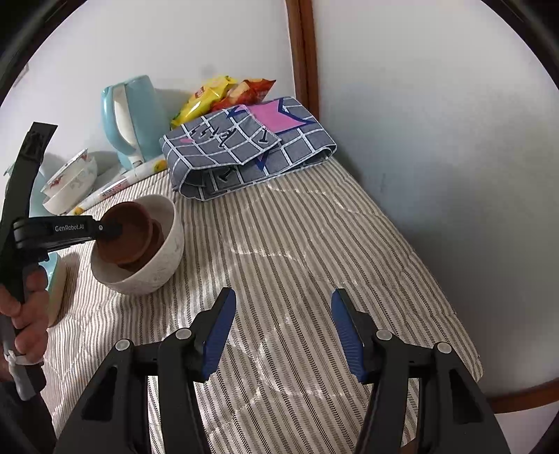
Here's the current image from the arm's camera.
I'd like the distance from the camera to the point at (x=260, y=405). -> 13.7 cm
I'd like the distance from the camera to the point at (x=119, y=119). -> 27.4 cm
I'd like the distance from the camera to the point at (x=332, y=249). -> 22.8 cm
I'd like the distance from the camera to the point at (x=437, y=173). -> 25.6 cm
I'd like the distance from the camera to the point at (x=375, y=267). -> 20.9 cm
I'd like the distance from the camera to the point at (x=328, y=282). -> 20.4 cm
